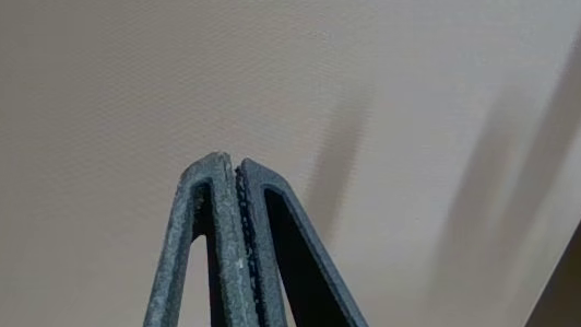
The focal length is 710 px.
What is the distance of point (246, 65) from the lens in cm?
48.8

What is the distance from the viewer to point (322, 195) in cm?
57.3

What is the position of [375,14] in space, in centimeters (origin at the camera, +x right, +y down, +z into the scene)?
(5.3, -9.7, 48.8)

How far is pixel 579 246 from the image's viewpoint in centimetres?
119.8

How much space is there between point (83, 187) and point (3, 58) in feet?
0.387

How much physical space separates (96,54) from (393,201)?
270 mm

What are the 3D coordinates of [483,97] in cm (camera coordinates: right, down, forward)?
(13.7, -4.7, 55.2)

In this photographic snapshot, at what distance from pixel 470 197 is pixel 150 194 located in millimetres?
262

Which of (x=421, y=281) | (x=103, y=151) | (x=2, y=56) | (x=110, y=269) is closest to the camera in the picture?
(x=2, y=56)

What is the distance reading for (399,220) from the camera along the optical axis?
608 millimetres

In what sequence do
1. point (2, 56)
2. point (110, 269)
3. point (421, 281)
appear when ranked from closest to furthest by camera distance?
point (2, 56), point (110, 269), point (421, 281)

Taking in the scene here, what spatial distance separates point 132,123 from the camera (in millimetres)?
494

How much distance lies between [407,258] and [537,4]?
9.22 inches

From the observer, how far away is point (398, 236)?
621 mm

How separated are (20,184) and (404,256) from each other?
1.085ft

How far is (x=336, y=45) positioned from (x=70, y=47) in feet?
0.582

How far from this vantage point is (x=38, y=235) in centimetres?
53.4

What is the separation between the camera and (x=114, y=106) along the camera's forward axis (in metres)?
0.482

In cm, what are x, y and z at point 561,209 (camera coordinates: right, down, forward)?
(22.5, 4.0, 64.5)

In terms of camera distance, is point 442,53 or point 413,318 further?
point 413,318

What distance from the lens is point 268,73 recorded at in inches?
19.50

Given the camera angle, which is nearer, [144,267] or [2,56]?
[2,56]

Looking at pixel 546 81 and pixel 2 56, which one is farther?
pixel 546 81
